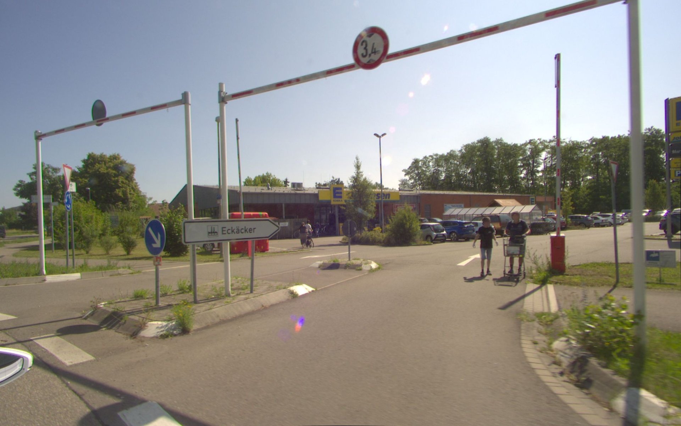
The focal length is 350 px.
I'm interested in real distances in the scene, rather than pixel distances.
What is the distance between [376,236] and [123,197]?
4212cm

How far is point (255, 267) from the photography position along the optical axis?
478 inches

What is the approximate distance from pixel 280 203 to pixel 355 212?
1493 centimetres

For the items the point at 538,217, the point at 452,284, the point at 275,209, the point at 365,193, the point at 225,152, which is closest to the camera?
the point at 225,152

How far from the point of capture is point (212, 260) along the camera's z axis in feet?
46.8

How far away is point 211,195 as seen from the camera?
135 feet

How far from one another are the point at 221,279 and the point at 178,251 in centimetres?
922

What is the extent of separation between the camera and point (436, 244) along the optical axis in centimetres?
2564

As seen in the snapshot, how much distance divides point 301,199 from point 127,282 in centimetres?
2820

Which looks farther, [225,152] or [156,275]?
[156,275]

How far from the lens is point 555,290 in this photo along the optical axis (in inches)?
313

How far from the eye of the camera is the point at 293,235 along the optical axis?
36.1 metres

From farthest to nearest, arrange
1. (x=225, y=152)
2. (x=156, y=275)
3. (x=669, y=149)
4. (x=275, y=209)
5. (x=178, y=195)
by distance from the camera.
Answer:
(x=178, y=195), (x=275, y=209), (x=669, y=149), (x=156, y=275), (x=225, y=152)

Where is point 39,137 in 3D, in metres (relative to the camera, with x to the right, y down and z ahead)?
(-8.45, -2.20, 9.77)

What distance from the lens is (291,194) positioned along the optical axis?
36122mm

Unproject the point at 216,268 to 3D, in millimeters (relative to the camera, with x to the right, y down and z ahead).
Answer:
(-4236, 1610, 11838)

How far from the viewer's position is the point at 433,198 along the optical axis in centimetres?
5662

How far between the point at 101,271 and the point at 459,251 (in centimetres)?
1553

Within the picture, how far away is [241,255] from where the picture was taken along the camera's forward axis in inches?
692

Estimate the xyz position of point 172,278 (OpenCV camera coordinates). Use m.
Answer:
(-4.66, 1.56, 9.61)

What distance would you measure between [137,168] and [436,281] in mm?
55539

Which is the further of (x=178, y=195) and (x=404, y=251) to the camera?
(x=178, y=195)

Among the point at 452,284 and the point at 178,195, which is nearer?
the point at 452,284
